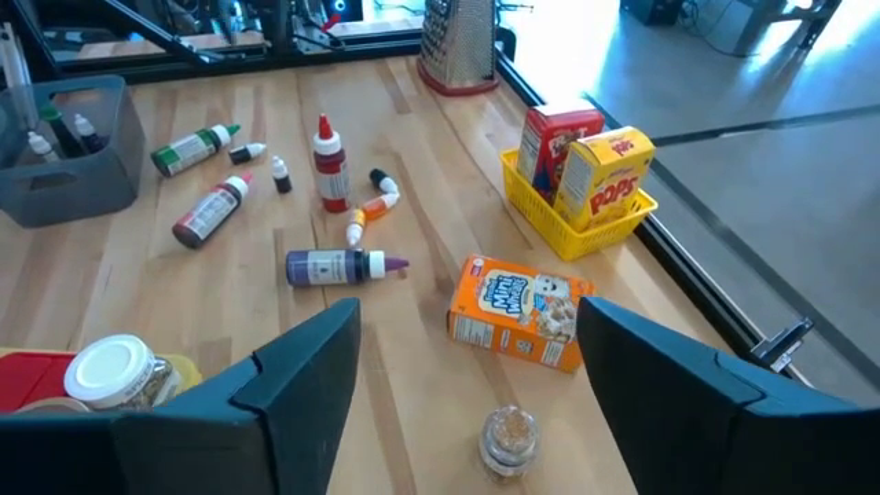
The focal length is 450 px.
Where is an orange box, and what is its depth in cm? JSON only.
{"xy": [512, 315], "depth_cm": 38.7}
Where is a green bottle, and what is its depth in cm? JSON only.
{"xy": [175, 157], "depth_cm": 55.9}
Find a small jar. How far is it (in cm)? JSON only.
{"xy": [120, 377], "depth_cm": 26.9}
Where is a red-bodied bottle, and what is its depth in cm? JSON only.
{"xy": [334, 187], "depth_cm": 50.5}
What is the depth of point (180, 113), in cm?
68.0
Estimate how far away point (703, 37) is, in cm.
310.2
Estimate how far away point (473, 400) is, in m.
0.377
